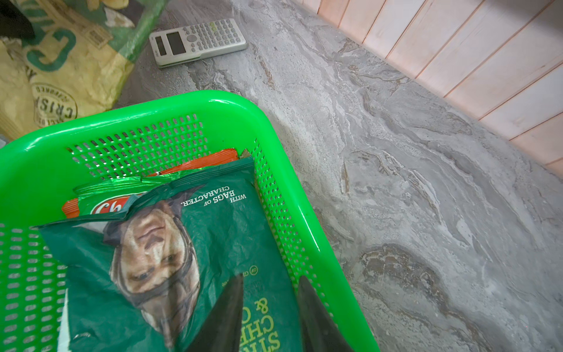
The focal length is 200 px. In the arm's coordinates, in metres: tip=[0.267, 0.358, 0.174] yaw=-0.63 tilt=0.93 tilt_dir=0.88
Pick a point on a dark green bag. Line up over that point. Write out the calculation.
Dark green bag: pixel (153, 259)
Going straight down, the gripper lands at: (262, 283)
Offset right in the image ~ -0.096 m
Offset up in the image ~ 0.016 m
Image right, in the arm's axes = (cos(yaw), sin(yaw)) = (cos(-0.63), sin(-0.63)) = (0.808, -0.589)
Image up, in the arm's axes = (-sin(yaw), cos(yaw)) = (0.589, 0.808)
Move = offset right * image right + offset up * image up = -0.096 * (0.808, -0.589) + 0.016 * (0.589, 0.808) = (-0.068, 0.069) m
Goal = tip + move = (0.267, 0.358) + (-0.068, 0.069) = (0.199, 0.427) m
Length of the move = sqrt((-0.068)**2 + 0.069**2) = 0.097 m
Lined up to begin with (within 0.02 m)? 0.097 >= 0.02, so no
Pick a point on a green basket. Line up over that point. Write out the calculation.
Green basket: pixel (137, 140)
Going straight down, the gripper lands at: (262, 283)
Offset right in the image ~ -0.139 m
Offset up in the image ~ 0.126 m
Image right, in the arm's axes = (cos(yaw), sin(yaw)) = (cos(-0.63), sin(-0.63)) = (0.808, -0.589)
Image up, in the arm's axes = (-sin(yaw), cos(yaw)) = (0.589, 0.808)
Move = offset right * image right + offset up * image up = -0.139 * (0.808, -0.589) + 0.126 * (0.589, 0.808) = (-0.038, 0.184) m
Goal = tip + move = (0.267, 0.358) + (-0.038, 0.184) = (0.229, 0.542) m
Length of the move = sqrt((-0.038)**2 + 0.184**2) = 0.188 m
Lined up to begin with (within 0.02 m)? 0.188 >= 0.02, so no
